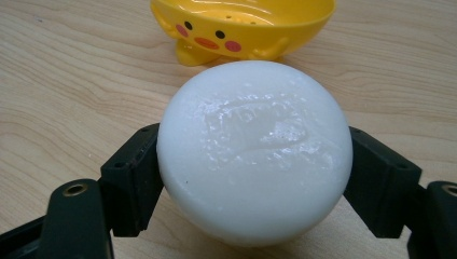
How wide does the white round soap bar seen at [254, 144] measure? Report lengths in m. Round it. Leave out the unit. 0.06
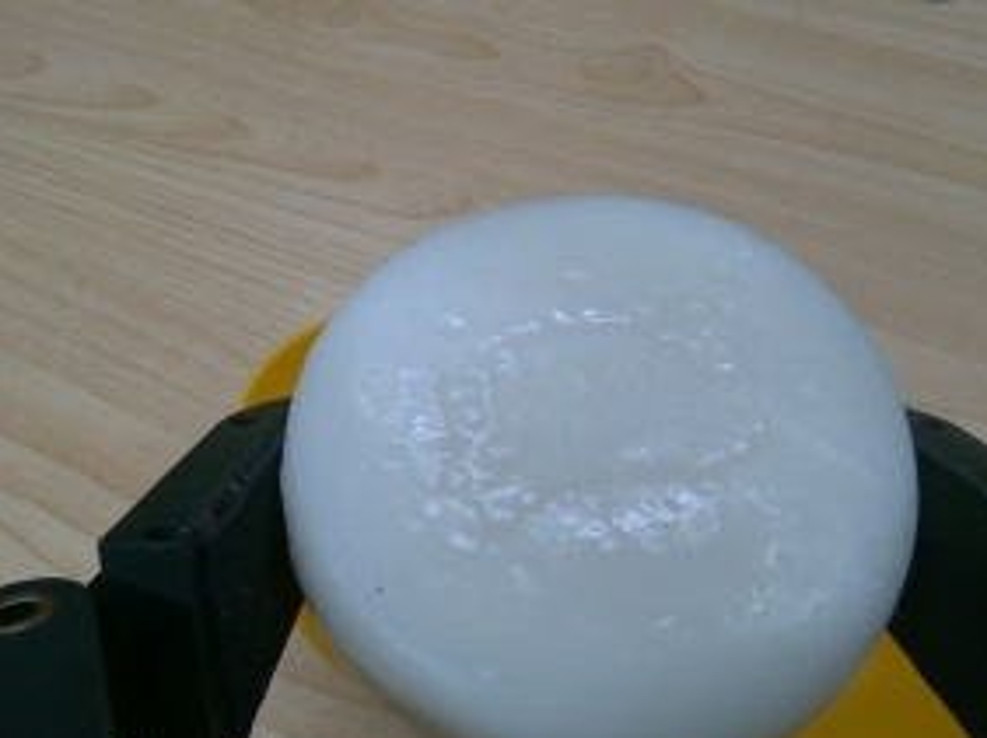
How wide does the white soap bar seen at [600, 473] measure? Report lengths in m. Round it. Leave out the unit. 0.06
